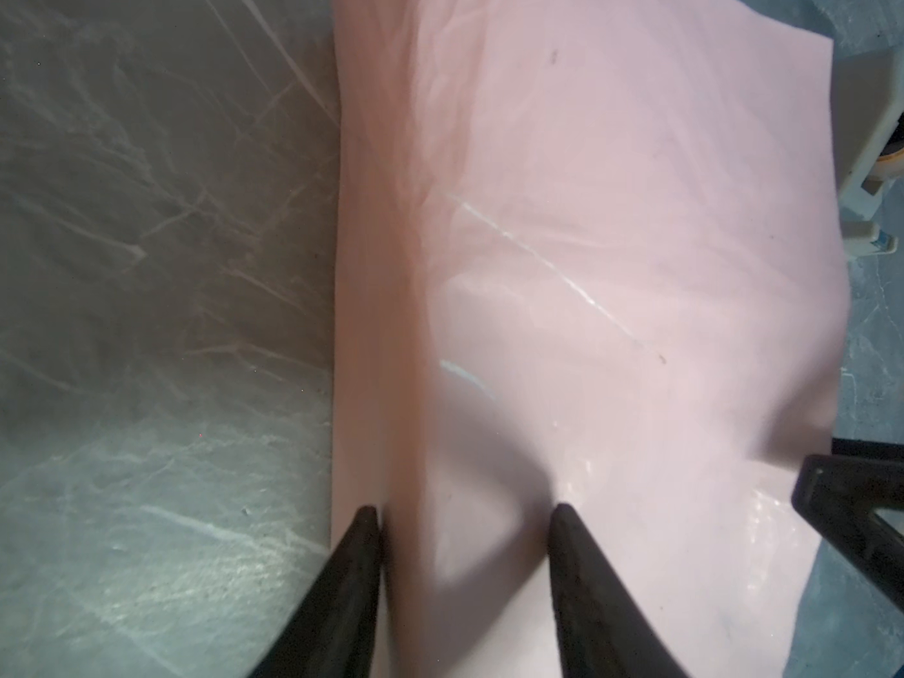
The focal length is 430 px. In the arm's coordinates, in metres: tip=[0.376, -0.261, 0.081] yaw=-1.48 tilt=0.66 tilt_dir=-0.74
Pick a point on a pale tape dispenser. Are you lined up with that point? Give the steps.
Pale tape dispenser: at (874, 125)
Going straight down, the gripper lands at: (462, 535)
Offset right in the image ≈ 0.287 m
Offset up in the image ≈ 0.131 m
Image right, in the arm's axes = (cos(yaw), sin(yaw)) = (cos(-1.48), sin(-1.48)) = (0.091, -0.996)
Image up, in the arm's axes = (-sin(yaw), cos(yaw)) = (0.996, 0.091)
Move = offset right × image right + offset up × image up = 0.287 × (0.091, -0.996) + 0.131 × (0.996, 0.091) = (0.157, -0.274) m
New position = tip + move = (0.376, -0.261) + (0.157, -0.274) = (0.533, -0.535) m
Length of the move = √(0.157² + (-0.274)²) = 0.316 m
Lined up (within 0.02 m)? 0.316 ≥ 0.02, so no
